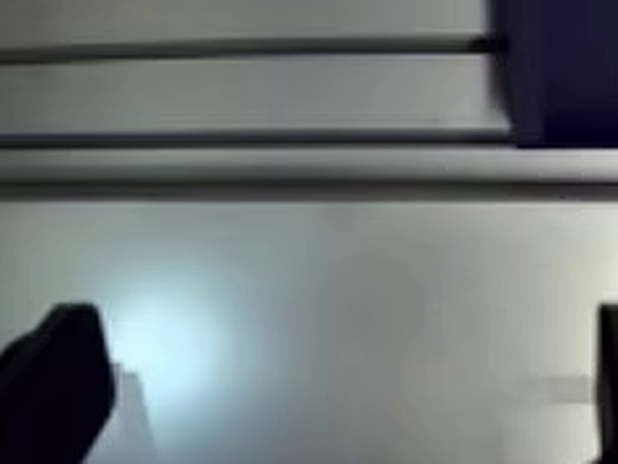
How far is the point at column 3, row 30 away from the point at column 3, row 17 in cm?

0.8 cm

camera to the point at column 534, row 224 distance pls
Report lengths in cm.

52.4 cm

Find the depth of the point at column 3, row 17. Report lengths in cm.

54.4 cm

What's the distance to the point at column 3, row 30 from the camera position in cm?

54.7 cm

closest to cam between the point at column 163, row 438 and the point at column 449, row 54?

The point at column 449, row 54

